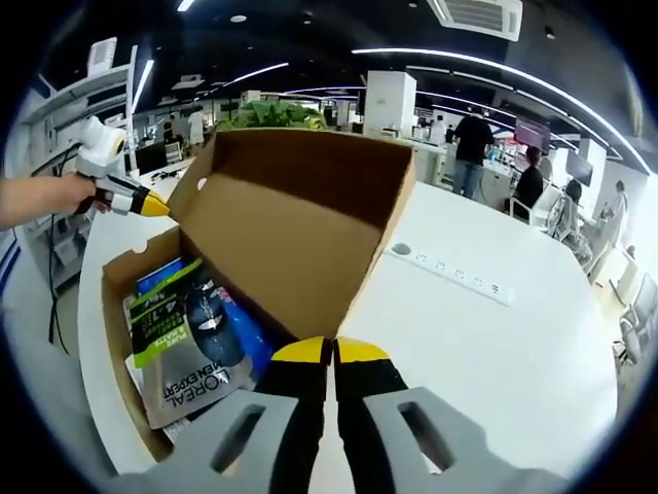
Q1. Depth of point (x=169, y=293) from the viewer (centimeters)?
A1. 18.8 centimeters

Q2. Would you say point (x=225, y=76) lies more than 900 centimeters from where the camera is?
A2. nope

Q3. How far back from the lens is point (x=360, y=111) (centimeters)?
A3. 496.8 centimeters

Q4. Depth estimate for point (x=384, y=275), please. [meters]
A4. 0.351 meters

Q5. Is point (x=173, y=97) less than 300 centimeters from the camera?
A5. nope

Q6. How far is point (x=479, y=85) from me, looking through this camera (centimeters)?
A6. 318.4 centimeters

